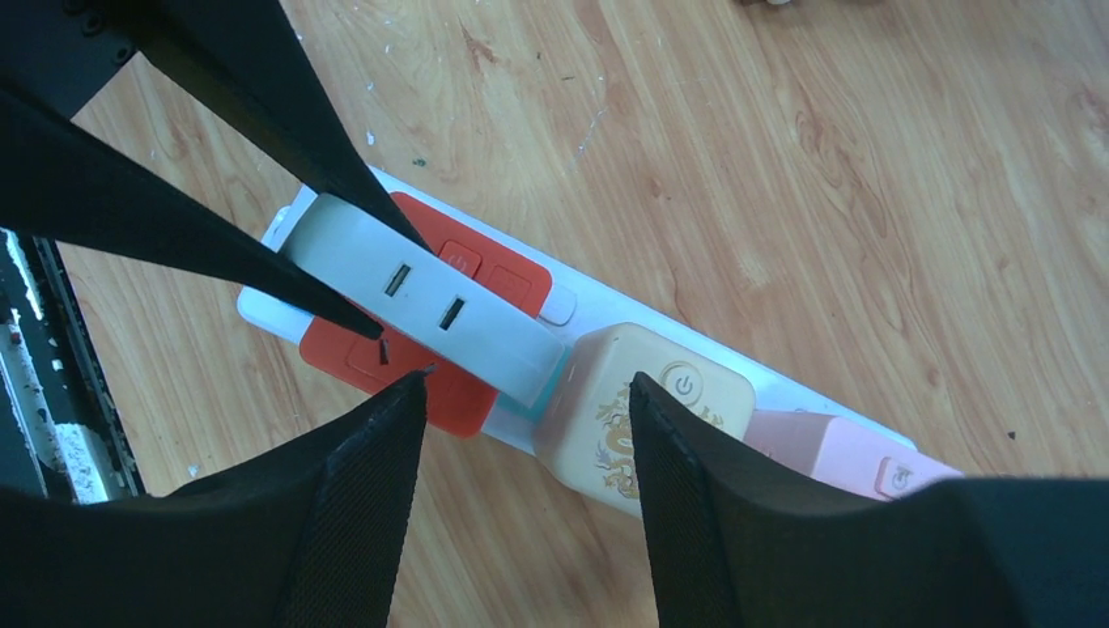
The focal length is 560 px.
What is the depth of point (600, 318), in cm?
24.0
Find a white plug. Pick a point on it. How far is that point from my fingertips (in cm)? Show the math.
Where the fingertips would meet: at (527, 384), depth ≈ 14.9 cm
White plug: at (398, 281), depth ≈ 11.1 cm
Ahead = object depth - fingertip depth = 11.1 - 14.9 = -3.8 cm
Right of the fingertips ≈ -2.4 cm
Down from the fingertips ≈ -2.5 cm
Distance = √(ahead² + right² + down²) = √((-3.8)² + (-2.4)² + (-2.5)²) = 5.1 cm
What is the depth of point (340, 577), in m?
0.09
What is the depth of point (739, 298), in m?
0.29
